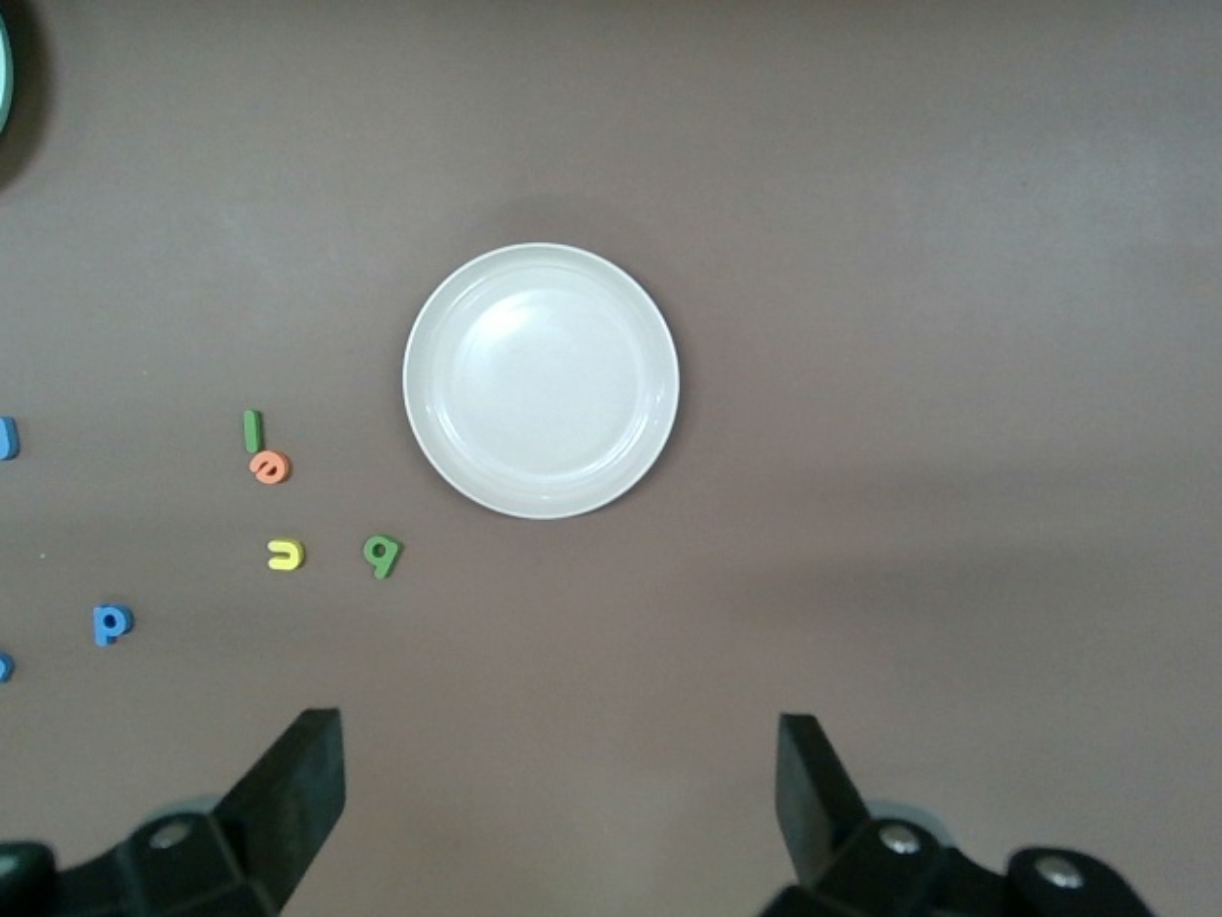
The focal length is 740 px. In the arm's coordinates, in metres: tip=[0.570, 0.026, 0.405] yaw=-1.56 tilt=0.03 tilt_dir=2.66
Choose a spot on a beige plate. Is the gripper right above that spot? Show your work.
Beige plate: pixel (539, 379)
Going straight down, the gripper lands at: (604, 463)
Gap right in the picture ≈ -0.048 m
Gap up in the picture ≈ 0.064 m
Picture right, in the arm's axes = (cos(yaw), sin(yaw)) = (cos(-1.56), sin(-1.56)) = (0.011, -1.000)
Picture up, in the arm's axes = (-sin(yaw), cos(yaw)) = (1.000, 0.011)
Move = gap right · picture right + gap up · picture up = -0.048 · (0.011, -1.000) + 0.064 · (1.000, 0.011) = (0.063, 0.049) m
Target = tip + move = (0.570, 0.026) + (0.063, 0.049) = (0.633, 0.075) m
Length of the move = √(0.063² + 0.049²) = 0.080 m
Lined up (within 0.02 m)? 0.080 ≥ 0.02, so no
